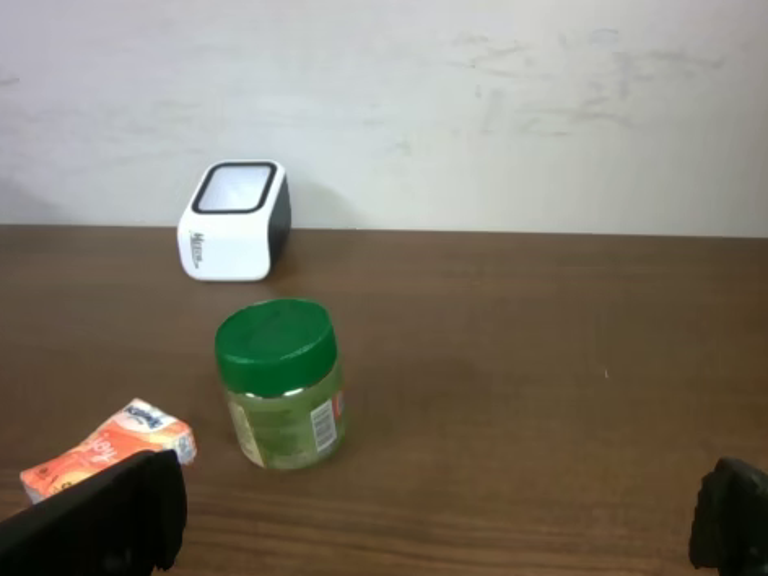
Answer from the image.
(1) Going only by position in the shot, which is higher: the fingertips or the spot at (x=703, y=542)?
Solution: The fingertips.
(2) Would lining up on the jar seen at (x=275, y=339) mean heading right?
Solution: No.
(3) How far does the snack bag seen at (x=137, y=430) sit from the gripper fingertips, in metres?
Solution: 0.274 m.
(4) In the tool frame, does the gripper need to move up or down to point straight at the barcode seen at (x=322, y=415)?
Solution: Down.
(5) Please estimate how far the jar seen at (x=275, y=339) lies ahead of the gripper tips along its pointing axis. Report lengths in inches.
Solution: 7.1 in.
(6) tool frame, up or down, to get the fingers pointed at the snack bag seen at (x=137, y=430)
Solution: Down.
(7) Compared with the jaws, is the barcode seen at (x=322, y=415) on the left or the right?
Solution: Left.
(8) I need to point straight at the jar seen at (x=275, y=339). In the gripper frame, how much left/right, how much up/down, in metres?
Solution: Left 0.086 m, down 0.073 m.
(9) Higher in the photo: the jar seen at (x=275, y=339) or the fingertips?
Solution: The jar seen at (x=275, y=339).
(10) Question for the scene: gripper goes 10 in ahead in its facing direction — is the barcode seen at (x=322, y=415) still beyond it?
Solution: No.
